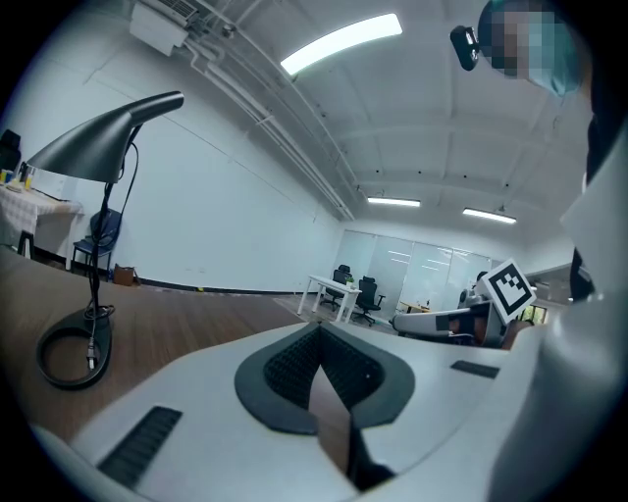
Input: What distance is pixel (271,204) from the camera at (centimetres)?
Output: 275.6 cm
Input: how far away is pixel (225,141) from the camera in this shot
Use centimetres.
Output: 180.6 cm
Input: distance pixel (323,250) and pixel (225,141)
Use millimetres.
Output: 3487 mm
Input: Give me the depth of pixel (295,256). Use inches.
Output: 139.0 in
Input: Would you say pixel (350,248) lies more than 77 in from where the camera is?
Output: yes
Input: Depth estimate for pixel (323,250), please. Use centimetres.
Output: 436.0 cm
